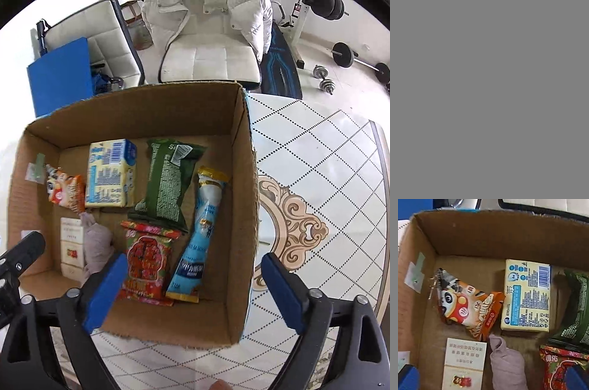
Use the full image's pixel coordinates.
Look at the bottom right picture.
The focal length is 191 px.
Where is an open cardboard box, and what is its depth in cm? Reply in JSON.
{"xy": [403, 299], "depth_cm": 21.5}
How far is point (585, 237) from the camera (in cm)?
20.6
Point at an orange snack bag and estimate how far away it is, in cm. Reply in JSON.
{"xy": [465, 308], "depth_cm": 23.2}
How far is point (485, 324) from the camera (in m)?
0.245
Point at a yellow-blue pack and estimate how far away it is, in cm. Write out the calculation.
Position in the image: (527, 296)
Edge pixels: (524, 331), (530, 261)
Size in the image = sqrt((530 - 524)**2 + (331 - 261)**2) = 70 px
Actual size ~ 9.2 cm
Distance from the camera = focal length * actual size / size in the image = 191 * 9.2 / 70 = 25.1 cm
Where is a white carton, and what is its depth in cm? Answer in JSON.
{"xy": [464, 374], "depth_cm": 24.7}
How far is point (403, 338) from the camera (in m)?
0.223
